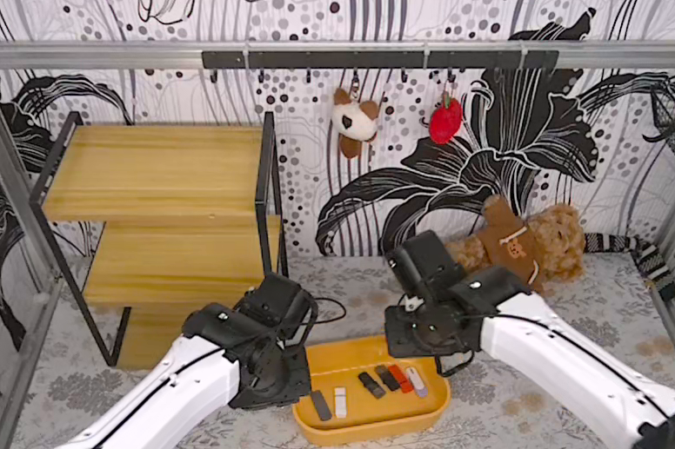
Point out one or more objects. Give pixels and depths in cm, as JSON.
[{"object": "black hanging rail", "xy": [465, 60], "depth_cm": 93.4}, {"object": "hanging red plush", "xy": [444, 120], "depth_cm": 96.1}, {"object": "striped black white object", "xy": [594, 242], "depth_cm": 122.3}, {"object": "hanging brown white plush", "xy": [357, 122], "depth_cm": 96.1}]
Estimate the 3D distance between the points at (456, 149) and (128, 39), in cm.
55.4
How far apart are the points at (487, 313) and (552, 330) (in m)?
0.062
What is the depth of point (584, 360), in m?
0.558
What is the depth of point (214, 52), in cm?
92.0
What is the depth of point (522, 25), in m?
0.930
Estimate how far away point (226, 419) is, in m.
1.019
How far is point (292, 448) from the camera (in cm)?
98.2
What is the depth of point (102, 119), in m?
1.037
